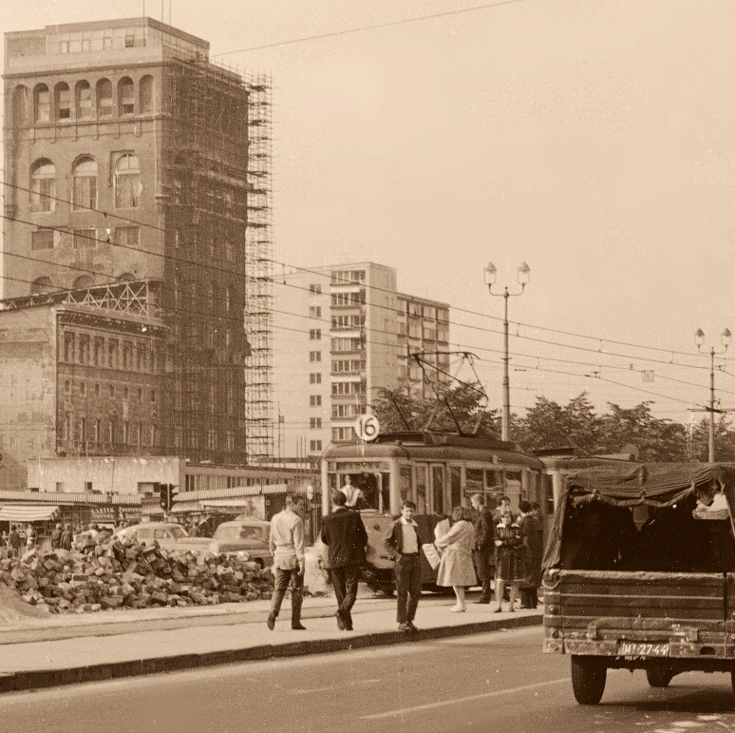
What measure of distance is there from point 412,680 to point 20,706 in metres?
3.94

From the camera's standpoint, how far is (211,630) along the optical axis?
2165 cm

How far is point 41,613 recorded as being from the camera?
25.5 meters

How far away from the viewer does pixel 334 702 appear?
1375 cm

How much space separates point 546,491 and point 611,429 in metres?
34.7

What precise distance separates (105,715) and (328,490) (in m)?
20.8

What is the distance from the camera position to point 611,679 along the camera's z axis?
1595cm

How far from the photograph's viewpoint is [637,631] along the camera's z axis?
13.2 meters

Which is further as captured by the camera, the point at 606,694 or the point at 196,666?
the point at 196,666

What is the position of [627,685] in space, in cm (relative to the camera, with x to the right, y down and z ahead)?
(239, 294, 1530)

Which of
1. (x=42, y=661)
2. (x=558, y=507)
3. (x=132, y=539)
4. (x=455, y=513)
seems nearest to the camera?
(x=558, y=507)

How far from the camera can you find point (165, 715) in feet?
42.1

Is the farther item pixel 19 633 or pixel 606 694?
pixel 19 633

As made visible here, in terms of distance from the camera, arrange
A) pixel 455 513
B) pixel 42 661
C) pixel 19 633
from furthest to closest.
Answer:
pixel 455 513
pixel 19 633
pixel 42 661

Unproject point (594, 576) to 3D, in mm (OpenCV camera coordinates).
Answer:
(1842, 1700, 13454)

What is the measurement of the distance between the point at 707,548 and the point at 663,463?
55.3 inches

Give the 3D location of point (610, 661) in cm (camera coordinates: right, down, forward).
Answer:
(196, 238, 1345)

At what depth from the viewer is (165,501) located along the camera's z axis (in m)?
52.5

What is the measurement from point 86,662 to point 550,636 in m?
5.36

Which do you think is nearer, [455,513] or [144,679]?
[144,679]

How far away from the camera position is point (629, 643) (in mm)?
13181

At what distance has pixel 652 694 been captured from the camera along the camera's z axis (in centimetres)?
1446

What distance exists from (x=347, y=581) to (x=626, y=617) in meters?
8.61
